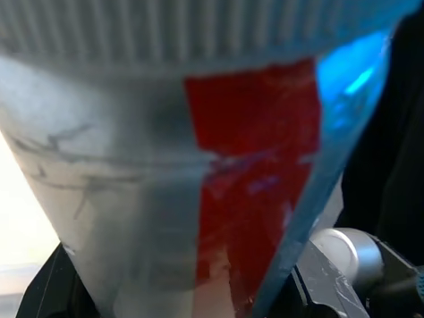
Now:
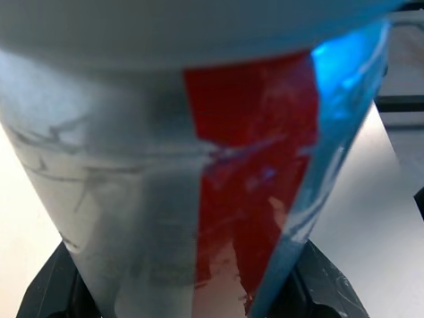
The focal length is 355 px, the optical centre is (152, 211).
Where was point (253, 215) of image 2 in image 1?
on the gripper
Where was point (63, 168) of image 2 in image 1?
moved
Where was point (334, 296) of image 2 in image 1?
on the gripper
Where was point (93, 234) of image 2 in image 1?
moved
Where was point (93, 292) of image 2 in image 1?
on the gripper
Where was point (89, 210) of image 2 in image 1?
moved
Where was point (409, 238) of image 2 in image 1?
hidden
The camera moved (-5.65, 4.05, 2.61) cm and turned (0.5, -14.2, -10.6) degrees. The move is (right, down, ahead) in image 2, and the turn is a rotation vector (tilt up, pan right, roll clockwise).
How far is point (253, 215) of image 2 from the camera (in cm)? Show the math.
Match in image 1: it moves with the camera, so can't triangulate
Depth ≈ 6.1 cm
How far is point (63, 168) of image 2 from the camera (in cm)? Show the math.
Match in image 1: it moved, so can't triangulate
Depth ≈ 5.6 cm
